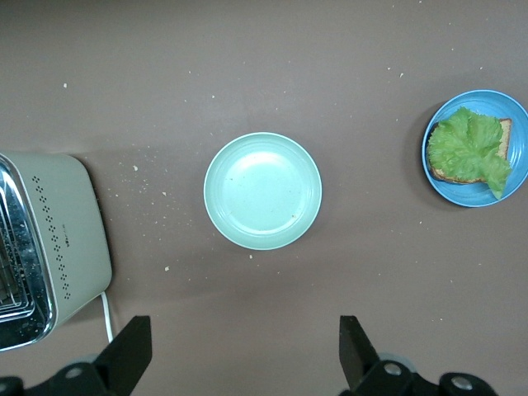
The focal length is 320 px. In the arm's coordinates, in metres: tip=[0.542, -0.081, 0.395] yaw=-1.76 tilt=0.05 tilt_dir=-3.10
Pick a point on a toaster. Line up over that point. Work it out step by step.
Toaster: at (55, 268)
Where the gripper would land: (258, 207)
Offset right in the image ~ -0.258 m
Offset up in the image ~ -0.050 m
Image right, in the arm's axes = (cos(yaw), sin(yaw)) = (cos(-1.76), sin(-1.76)) = (-0.188, -0.982)
Image up, in the arm's axes = (-sin(yaw), cos(yaw)) = (0.982, -0.188)
Move = offset right * image right + offset up * image up = -0.258 * (-0.188, -0.982) + (-0.050) * (0.982, -0.188) = (-0.001, 0.263) m
Target = tip + move = (0.542, -0.081) + (-0.001, 0.263) = (0.541, 0.182) m
Length of the move = sqrt((-0.001)**2 + 0.263**2) = 0.263 m
Lined up before moving (within 0.02 m)? 0.263 >= 0.02, so no
